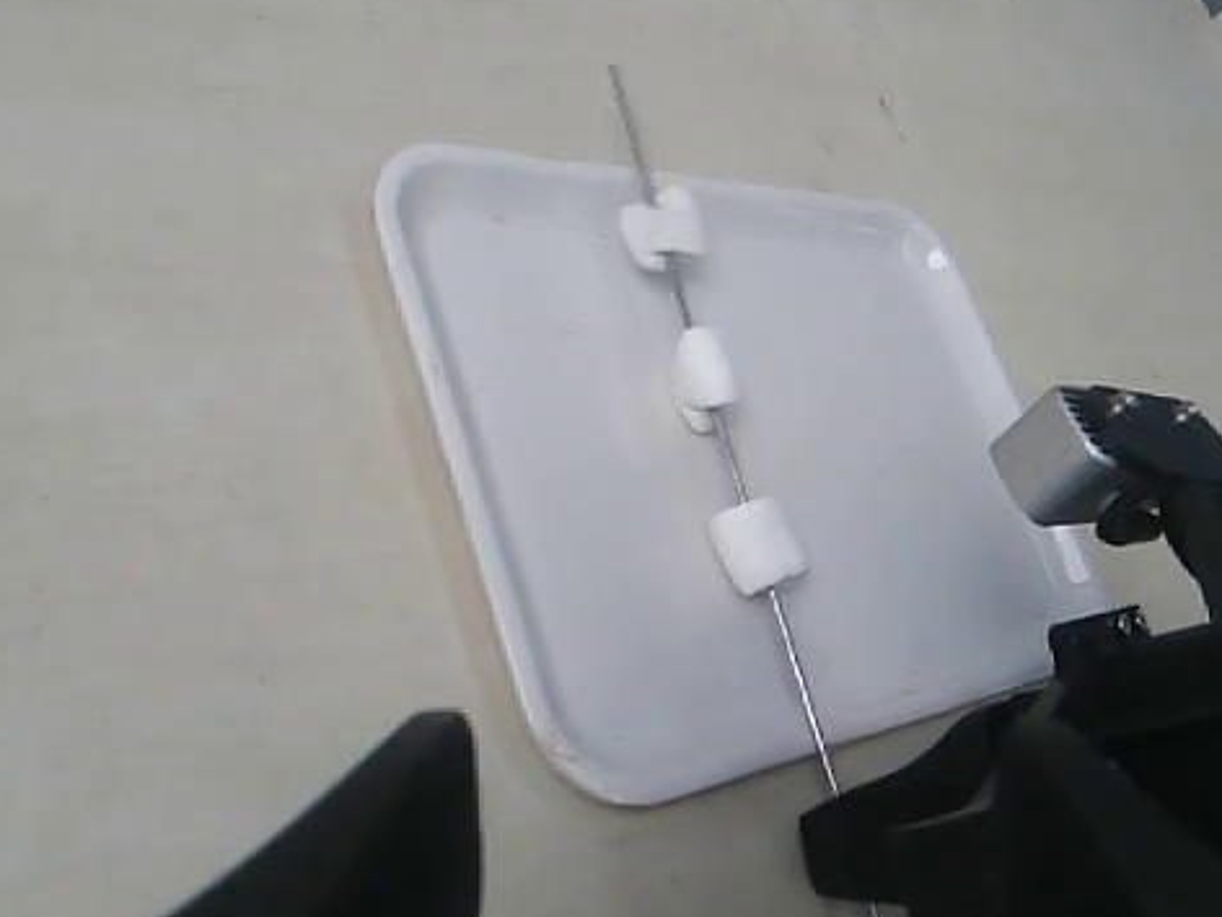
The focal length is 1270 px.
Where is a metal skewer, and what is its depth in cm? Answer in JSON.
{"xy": [796, 664], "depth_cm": 37.1}
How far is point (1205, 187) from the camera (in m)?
0.758
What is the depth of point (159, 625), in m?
0.266
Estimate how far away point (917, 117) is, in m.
0.572
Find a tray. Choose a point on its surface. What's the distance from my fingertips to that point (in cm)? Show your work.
Where the fingertips would meet: at (747, 802), depth ≈ 12.0 cm
Tray: at (550, 420), depth ≈ 35.5 cm
Ahead = object depth - fingertip depth = 35.5 - 12.0 = 23.5 cm
Right of the fingertips ≈ -5.2 cm
Down from the fingertips ≈ -4.3 cm
Straight-line distance = sqrt(ahead^2 + right^2 + down^2) = sqrt(23.5^2 + (-5.2)^2 + (-4.3)^2) = 24.4 cm
